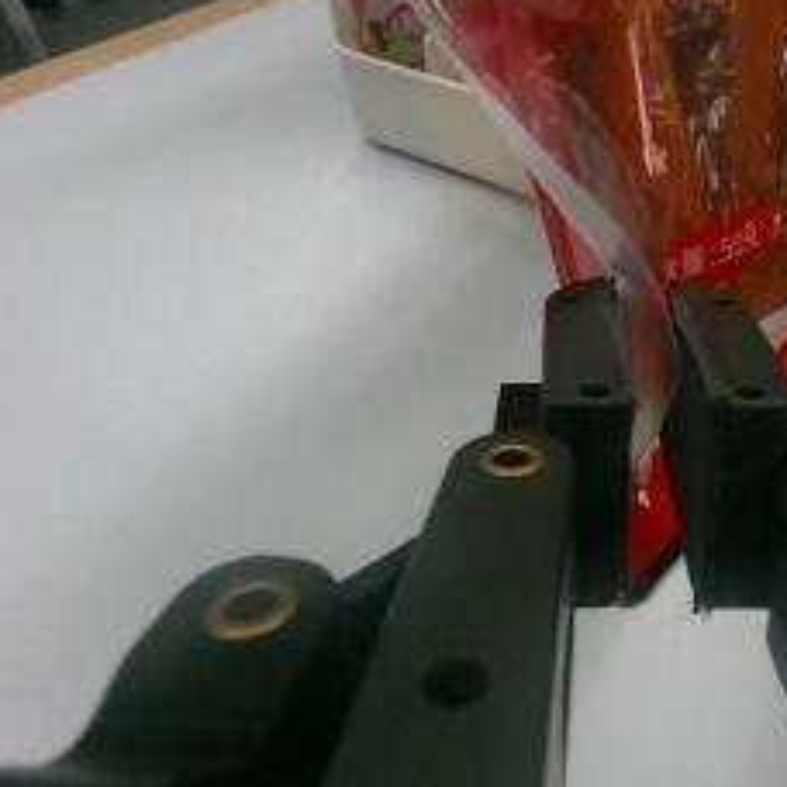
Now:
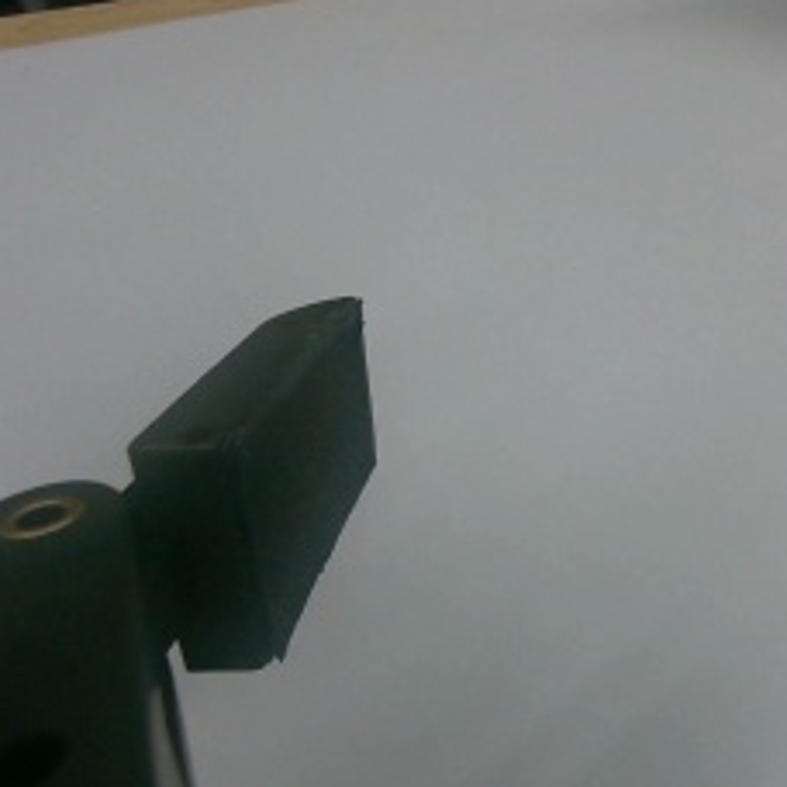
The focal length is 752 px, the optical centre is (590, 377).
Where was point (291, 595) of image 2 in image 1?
on the gripper
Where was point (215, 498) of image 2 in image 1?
on the gripper
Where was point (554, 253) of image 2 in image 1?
out of view
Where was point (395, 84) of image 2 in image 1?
out of view
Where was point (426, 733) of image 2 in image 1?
out of view
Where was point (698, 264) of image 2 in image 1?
[151, 505]
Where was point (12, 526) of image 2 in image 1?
on the gripper
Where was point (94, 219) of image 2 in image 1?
out of view
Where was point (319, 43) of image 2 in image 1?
out of view
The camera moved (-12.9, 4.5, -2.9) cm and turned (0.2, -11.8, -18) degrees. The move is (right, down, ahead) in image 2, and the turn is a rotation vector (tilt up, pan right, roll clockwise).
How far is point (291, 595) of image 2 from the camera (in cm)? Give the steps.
Same point in image 1: it moves with the camera, so can't triangulate
Estimated depth ≈ 8.1 cm
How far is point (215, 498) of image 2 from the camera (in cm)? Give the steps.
Same point in image 1: it moves with the camera, so can't triangulate
Estimated depth ≈ 7.1 cm
